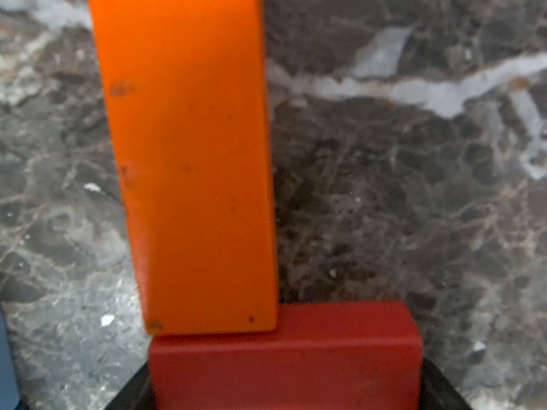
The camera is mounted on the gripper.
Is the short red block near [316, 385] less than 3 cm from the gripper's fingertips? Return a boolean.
true
